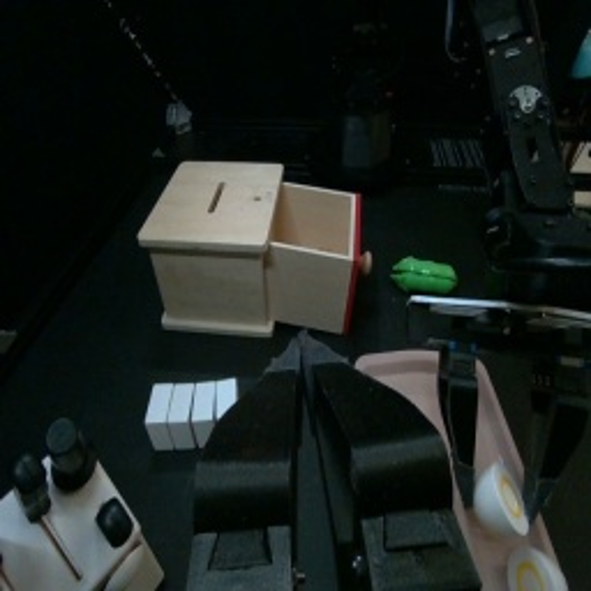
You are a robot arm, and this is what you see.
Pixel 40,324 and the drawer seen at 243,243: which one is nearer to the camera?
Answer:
the drawer seen at 243,243
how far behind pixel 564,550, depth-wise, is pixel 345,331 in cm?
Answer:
16.2 cm
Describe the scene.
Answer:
A light wooden box with a slot in its top sits on a dark surface with its drawer pulled open. Around it are a row of white blocks, a shiny green object, a pink tray with egg-half shapes near it, and a pale block holding dark-topped items. Black robot grippers reach in from the bottom and right.
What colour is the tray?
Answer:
The tray is pale pink.
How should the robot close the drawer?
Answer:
Push its red front gently and straight back toward the wooden box until it shuts.
